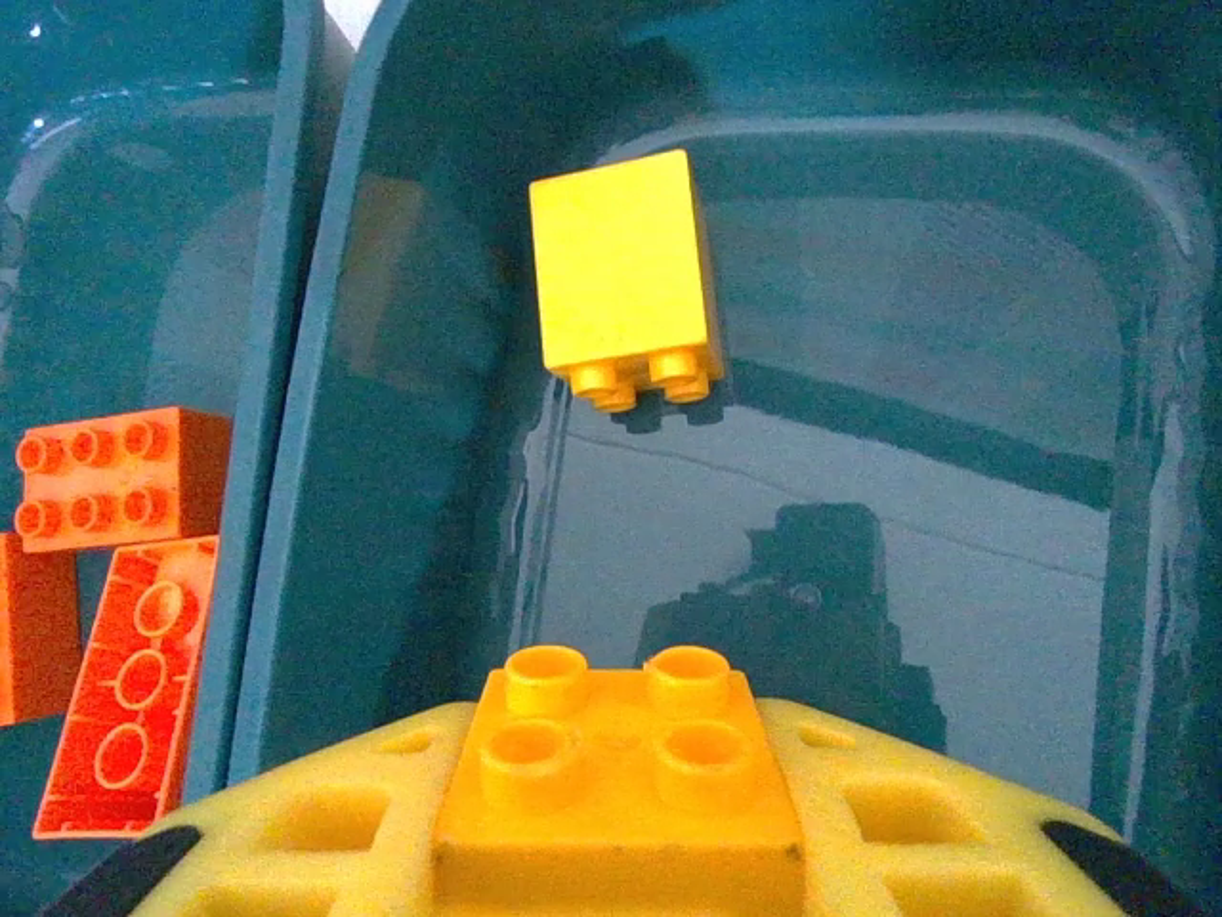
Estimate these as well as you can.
- Which way does the orange brick at pixel x=125, y=478 slide in the picture if it's pulled away from the yellow brick at pixel x=621, y=253, right or left?
[A] left
[B] right
- [A] left
- To widen the gap between the yellow brick at pixel x=621, y=253 and the orange brick at pixel x=125, y=478 by nudging only the orange brick at pixel x=125, y=478, which side of the orange brick at pixel x=125, y=478 do you touch, left or right, in the camera's view?
[A] left
[B] right
- [B] right
